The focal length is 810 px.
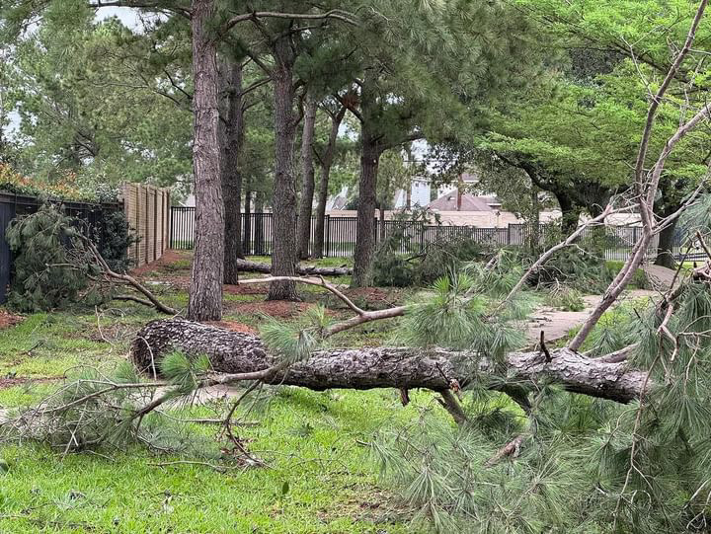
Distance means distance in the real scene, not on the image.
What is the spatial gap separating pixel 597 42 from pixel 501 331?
752cm

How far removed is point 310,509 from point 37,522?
4.50ft

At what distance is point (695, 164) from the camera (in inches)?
411

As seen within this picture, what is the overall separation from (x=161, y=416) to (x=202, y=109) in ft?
19.9

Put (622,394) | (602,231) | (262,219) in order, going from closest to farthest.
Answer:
(622,394) < (602,231) < (262,219)

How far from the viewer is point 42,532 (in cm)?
373

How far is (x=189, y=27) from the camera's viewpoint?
49.1 ft

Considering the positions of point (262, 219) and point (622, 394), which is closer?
point (622, 394)

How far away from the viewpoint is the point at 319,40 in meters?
14.3

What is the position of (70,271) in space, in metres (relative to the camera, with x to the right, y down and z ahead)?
(-4.13, 0.07, 11.70)

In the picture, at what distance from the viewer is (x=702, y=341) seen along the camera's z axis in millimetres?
3662

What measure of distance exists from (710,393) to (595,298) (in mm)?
14744

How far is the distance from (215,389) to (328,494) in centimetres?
276

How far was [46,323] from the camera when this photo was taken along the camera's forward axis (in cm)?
1078

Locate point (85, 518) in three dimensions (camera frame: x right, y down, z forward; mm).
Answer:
(-1319, 1230, 3939)

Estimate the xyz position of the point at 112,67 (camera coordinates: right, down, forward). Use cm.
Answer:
(-552, -452, 1830)

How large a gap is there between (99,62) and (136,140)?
1778 centimetres

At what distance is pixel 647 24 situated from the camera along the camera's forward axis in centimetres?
943

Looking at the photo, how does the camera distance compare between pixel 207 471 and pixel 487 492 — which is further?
pixel 207 471

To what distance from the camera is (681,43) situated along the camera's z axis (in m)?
9.52

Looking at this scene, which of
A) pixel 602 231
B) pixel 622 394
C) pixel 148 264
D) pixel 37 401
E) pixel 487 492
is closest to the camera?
pixel 487 492

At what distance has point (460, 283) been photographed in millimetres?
4125

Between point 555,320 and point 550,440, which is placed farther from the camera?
point 555,320
